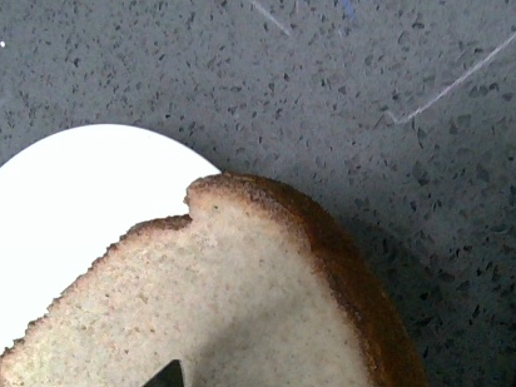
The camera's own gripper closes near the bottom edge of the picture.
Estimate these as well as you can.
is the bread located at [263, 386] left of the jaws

Yes.

